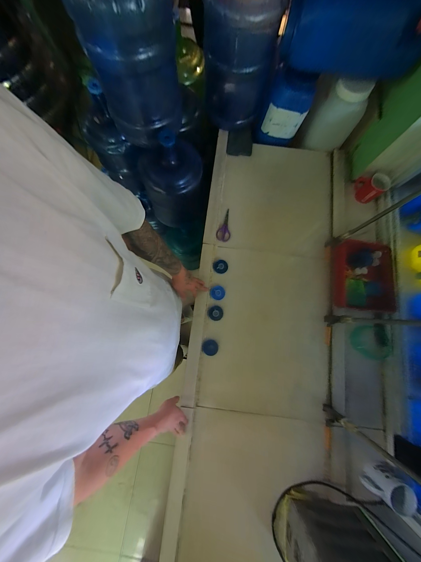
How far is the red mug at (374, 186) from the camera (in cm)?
79.4
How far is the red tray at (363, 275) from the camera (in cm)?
75.5
